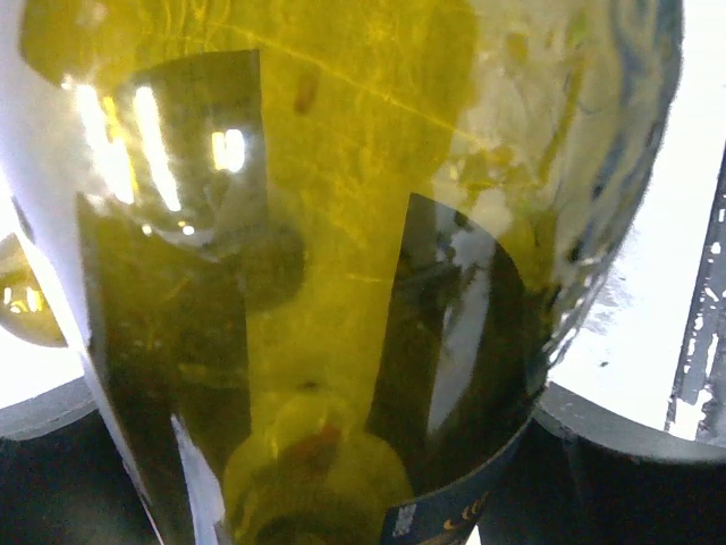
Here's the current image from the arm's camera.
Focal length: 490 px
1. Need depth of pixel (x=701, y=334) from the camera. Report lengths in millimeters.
253
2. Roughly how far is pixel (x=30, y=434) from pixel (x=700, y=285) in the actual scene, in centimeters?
28.7
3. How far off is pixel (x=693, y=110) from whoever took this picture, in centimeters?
24.9
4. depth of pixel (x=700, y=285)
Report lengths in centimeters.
25.2
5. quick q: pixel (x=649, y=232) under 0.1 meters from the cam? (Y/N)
N.
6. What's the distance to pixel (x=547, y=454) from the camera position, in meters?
0.082
